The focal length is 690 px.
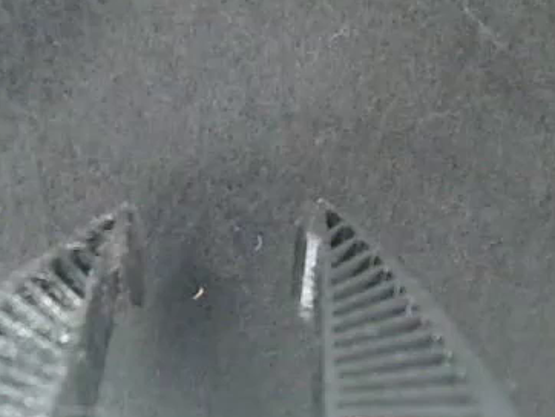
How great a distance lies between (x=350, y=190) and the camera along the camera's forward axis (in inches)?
6.88

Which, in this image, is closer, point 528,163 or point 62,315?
point 62,315

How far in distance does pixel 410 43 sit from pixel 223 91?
0.159 ft

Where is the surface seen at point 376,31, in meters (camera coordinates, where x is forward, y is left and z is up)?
(0.176, -0.025, 0.045)

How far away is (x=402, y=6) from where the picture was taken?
0.581 feet

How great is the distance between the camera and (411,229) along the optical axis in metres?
0.177

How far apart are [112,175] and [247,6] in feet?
0.178

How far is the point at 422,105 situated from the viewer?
177 mm

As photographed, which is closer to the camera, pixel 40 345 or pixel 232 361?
pixel 40 345

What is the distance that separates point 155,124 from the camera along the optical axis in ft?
0.556

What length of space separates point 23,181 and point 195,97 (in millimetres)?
47

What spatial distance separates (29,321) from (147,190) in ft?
0.238

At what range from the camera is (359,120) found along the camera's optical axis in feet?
0.578

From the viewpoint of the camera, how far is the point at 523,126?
0.182 metres

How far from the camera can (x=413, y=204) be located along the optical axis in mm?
177

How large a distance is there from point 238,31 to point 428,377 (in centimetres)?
10.5

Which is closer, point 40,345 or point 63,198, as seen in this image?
point 40,345

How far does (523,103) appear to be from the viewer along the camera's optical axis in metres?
0.182

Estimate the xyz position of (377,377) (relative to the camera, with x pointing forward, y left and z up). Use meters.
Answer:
(0.095, -0.013, -0.022)

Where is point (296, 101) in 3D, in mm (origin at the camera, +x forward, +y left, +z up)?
(175, -5, 27)

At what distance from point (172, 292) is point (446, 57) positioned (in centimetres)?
9.0
